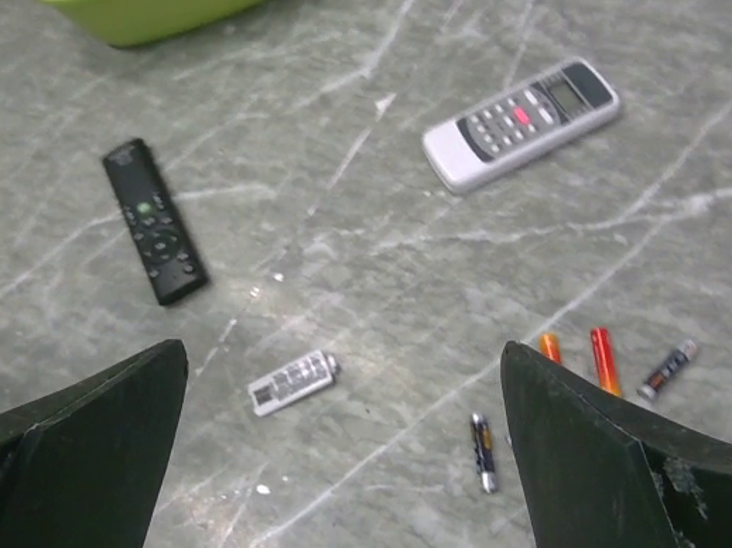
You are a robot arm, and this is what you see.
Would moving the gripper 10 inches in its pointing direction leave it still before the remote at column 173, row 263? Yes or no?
no
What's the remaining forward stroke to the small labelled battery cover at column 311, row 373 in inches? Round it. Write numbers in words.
four inches
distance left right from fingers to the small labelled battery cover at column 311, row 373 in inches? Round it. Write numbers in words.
one inch left
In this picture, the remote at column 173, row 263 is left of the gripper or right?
left
